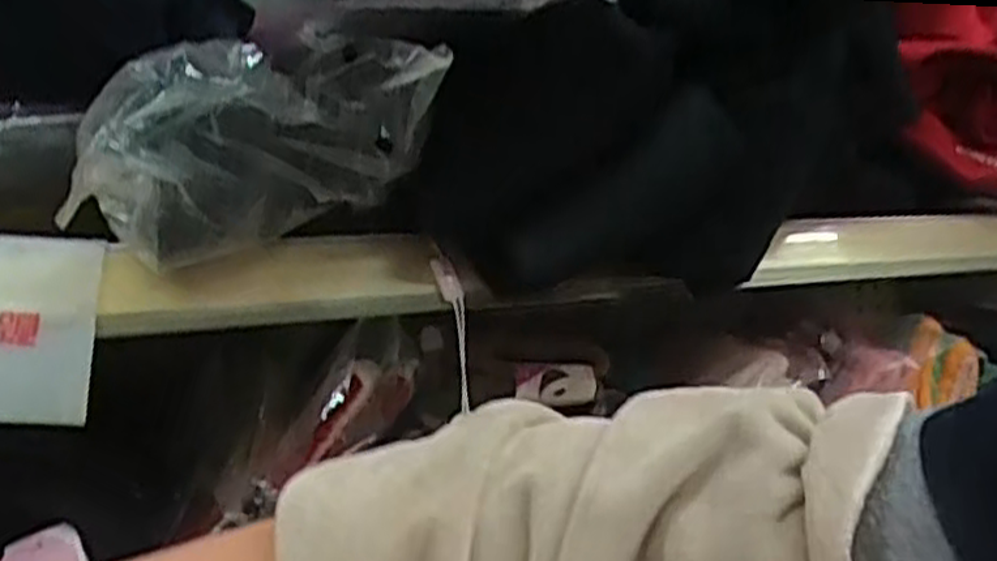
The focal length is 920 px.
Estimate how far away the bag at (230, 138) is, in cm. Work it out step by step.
Opposite edges: (76, 154), (422, 146)
Actual span ≈ 12.5 cm
Span in the image = √((422 - 76)² + (154 - 146)²) = 346 px
Depth = focal length × actual span / span in the image = 920 × 12.5 / 346 = 33.2 cm
